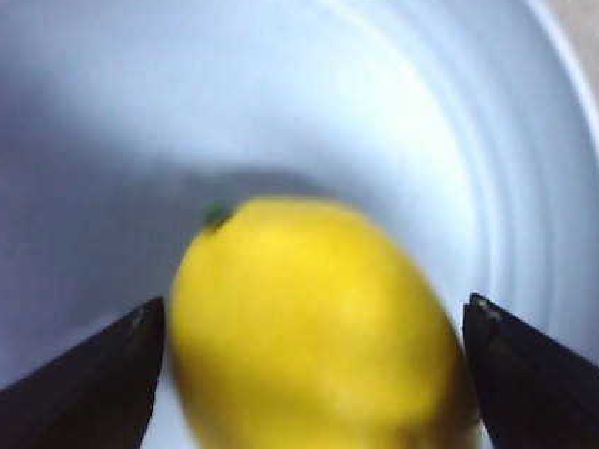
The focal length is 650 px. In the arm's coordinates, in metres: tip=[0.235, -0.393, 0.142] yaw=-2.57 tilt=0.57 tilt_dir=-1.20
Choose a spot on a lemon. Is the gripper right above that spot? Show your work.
Lemon: pixel (320, 372)
Where the gripper would land: (316, 317)
Gap right in the picture ~ -0.002 m
Gap up in the picture ~ -0.009 m
Picture right, in the arm's axes = (cos(yaw), sin(yaw)) = (cos(-2.57), sin(-2.57)) = (-0.841, -0.541)
Picture up, in the arm's axes = (-sin(yaw), cos(yaw)) = (0.541, -0.841)
Move = gap right * picture right + gap up * picture up = -0.002 * (-0.841, -0.541) + (-0.009) * (0.541, -0.841) = (-0.003, 0.009) m
New position = tip + move = (0.235, -0.393) + (-0.003, 0.009) = (0.232, -0.384) m
Distance to move = sqrt((-0.003)**2 + 0.009**2) = 0.009 m
Lined up (within 0.02 m)? 0.009 < 0.02, so yes
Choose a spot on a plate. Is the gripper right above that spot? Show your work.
Plate: pixel (63, 57)
Where the gripper would land: (316, 317)
Gap right in the picture ~ -0.062 m
Gap up in the picture ~ 0.067 m
Picture right, in the arm's axes = (cos(yaw), sin(yaw)) = (cos(-2.57), sin(-2.57)) = (-0.841, -0.541)
Picture up, in the arm's axes = (-sin(yaw), cos(yaw)) = (0.541, -0.841)
Move = gap right * picture right + gap up * picture up = -0.062 * (-0.841, -0.541) + 0.067 * (0.541, -0.841) = (0.088, -0.023) m
New position = tip + move = (0.235, -0.393) + (0.088, -0.023) = (0.323, -0.416) m
Distance to move = sqrt(0.088**2 + (-0.023)**2) = 0.091 m
Lined up (within 0.02 m)? 0.091 >= 0.02, so no
